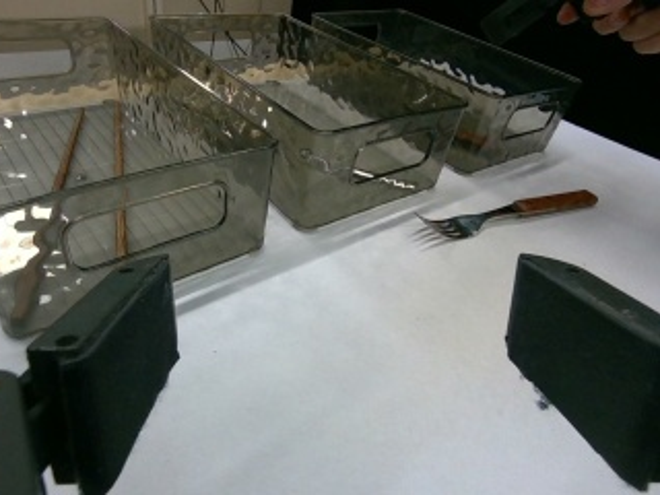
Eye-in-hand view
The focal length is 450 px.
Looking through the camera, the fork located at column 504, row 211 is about 37.6 cm away.
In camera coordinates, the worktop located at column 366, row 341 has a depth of 24.6 cm.
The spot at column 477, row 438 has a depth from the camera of 21.1 cm.
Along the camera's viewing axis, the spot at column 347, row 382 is 22.2 cm out.
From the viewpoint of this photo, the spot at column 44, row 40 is 35.8 cm away.
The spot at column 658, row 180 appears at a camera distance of 50.0 cm.
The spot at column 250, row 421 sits 19.6 cm from the camera.
